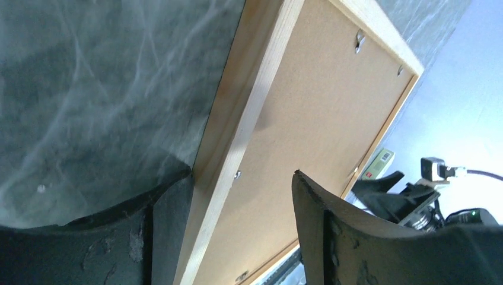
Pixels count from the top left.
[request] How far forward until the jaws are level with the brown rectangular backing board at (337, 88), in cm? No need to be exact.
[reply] 11 cm
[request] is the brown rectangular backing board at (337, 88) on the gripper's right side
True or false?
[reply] true
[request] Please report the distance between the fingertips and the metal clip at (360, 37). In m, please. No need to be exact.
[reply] 0.16 m
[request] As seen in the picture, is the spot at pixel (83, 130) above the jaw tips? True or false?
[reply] true
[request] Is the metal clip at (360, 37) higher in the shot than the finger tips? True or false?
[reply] true
